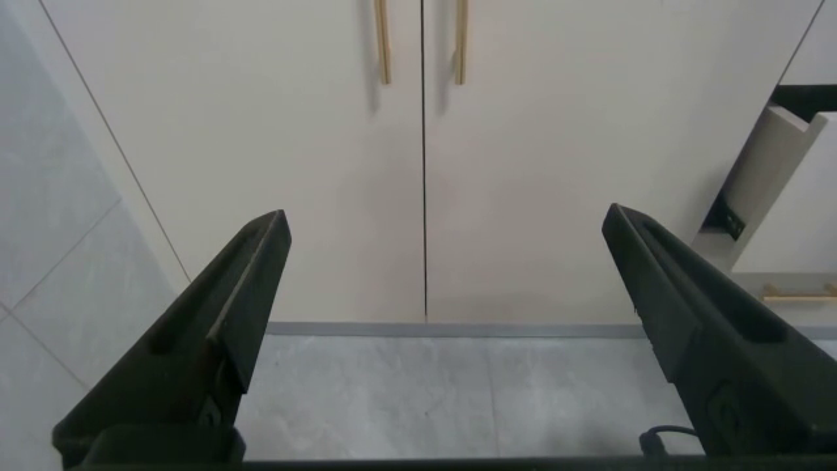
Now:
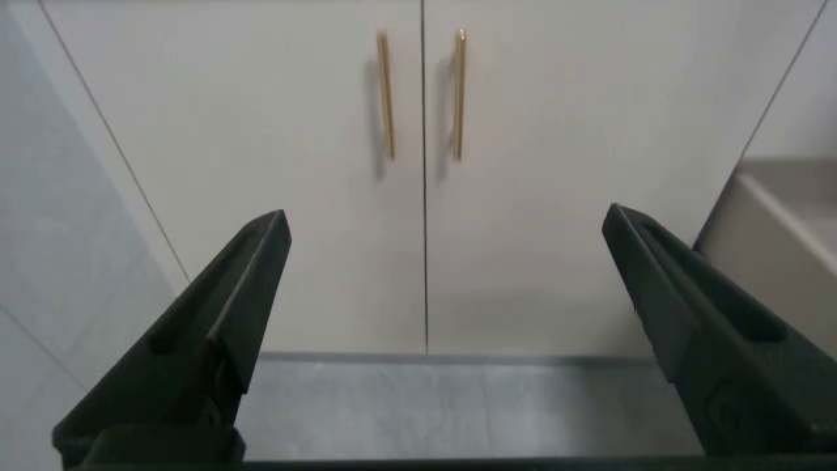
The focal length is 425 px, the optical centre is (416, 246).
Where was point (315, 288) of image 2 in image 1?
[305, 245]
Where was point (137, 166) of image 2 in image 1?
[108, 99]
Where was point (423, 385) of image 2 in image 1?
[422, 359]
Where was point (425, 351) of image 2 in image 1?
[424, 321]
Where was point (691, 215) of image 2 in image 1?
[715, 157]
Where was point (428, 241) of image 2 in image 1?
[427, 189]
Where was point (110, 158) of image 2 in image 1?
[77, 90]
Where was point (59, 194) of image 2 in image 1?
[15, 121]
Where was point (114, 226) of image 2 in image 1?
[83, 168]
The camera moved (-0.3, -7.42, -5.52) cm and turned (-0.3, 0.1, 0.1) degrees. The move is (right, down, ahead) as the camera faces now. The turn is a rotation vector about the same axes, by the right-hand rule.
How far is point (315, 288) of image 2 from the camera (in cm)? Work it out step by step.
In image 1: (305, 245)
Lens distortion: small
With the camera's turn undone = (305, 245) rotated by (0.3, -0.1, -0.1) degrees = (304, 243)
Parallax in y = 243 - 288 = -45 px
Pixels from centre = 243 - 246 = -3 px
Depth = (focal length · move down - pixels from centre · move ahead) / parallax = (425 · (-7.42) - (-3) · (-5.52)) / (-45) = (-3153.5 - 16.56) / (-45) = -3170.06 / (-45) = 70.4 cm
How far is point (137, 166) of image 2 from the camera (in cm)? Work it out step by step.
In image 1: (108, 99)
Lens distortion: too large to triangulate
Estimated depth ≈ 55.8 cm
